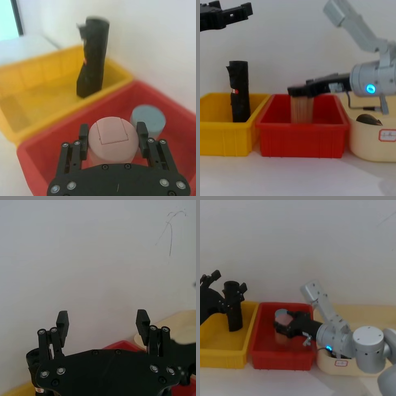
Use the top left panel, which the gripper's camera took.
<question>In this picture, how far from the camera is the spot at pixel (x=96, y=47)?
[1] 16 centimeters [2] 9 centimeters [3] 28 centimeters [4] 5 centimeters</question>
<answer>3</answer>
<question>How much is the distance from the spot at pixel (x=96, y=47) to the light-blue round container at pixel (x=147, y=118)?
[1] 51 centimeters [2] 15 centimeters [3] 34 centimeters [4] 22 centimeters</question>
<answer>2</answer>
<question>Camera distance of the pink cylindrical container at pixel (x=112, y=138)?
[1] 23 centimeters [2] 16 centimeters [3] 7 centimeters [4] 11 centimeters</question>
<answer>2</answer>
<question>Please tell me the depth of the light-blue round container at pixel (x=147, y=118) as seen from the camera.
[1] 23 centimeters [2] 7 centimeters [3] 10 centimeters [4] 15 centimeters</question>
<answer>1</answer>
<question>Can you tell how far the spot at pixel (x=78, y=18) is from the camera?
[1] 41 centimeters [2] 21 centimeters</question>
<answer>1</answer>
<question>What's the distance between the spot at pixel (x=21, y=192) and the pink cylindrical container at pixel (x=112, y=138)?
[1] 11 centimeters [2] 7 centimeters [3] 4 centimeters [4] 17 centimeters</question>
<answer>4</answer>
